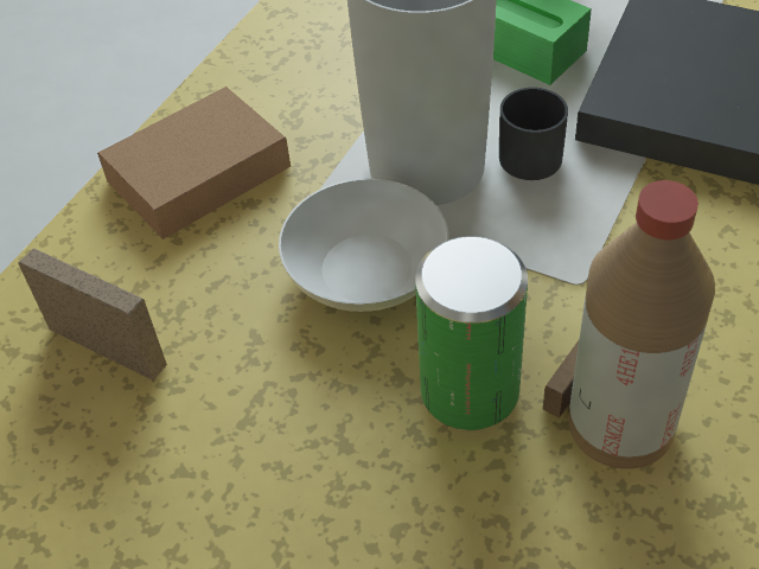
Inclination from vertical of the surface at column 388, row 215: 50°
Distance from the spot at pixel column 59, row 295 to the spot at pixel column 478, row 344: 286 mm
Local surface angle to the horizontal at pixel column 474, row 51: 89°
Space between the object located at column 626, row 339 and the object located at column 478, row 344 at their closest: 34 mm
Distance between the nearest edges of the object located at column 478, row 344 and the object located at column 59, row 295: 176 mm
